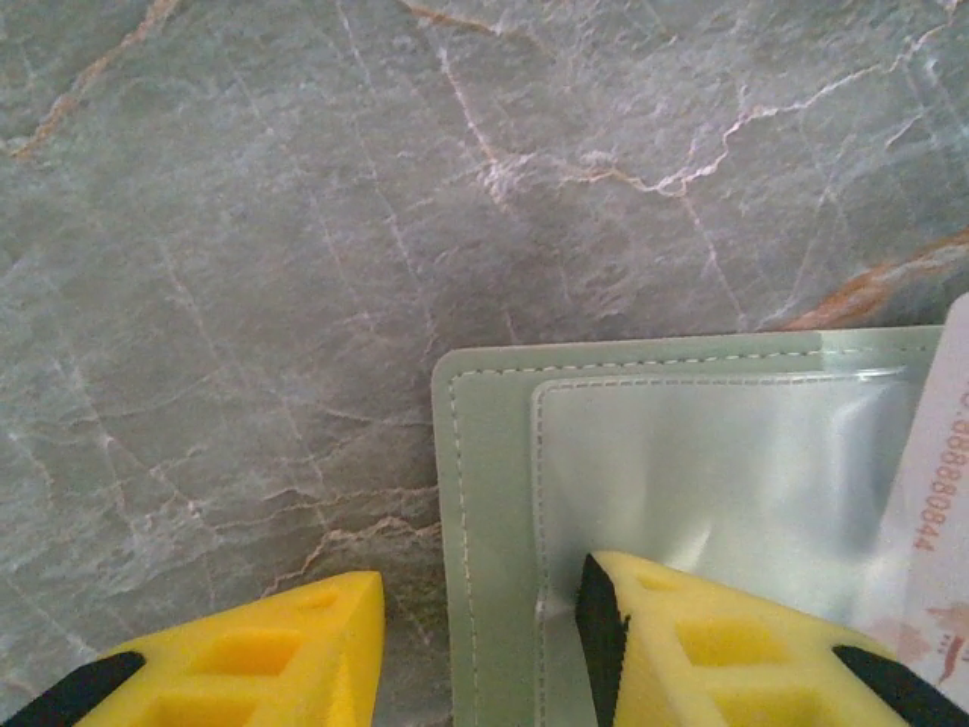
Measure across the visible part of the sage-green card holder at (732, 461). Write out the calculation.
Physical span ~ 6.8 cm
Edges: (444, 542), (879, 518)
Span in pixels = sqrt((879 - 444)**2 + (542 - 518)**2) = 436 px
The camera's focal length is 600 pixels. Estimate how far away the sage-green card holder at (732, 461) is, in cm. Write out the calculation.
Depth = focal length * physical span / span in pixels = 600 * 6.8 / 436 = 9.4 cm
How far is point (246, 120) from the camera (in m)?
0.086
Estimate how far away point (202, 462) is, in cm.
9.4
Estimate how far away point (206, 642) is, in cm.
6.8
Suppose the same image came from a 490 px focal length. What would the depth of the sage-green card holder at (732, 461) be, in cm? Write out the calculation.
Depth = focal length * physical span / span in pixels = 490 * 6.8 / 436 = 7.6 cm
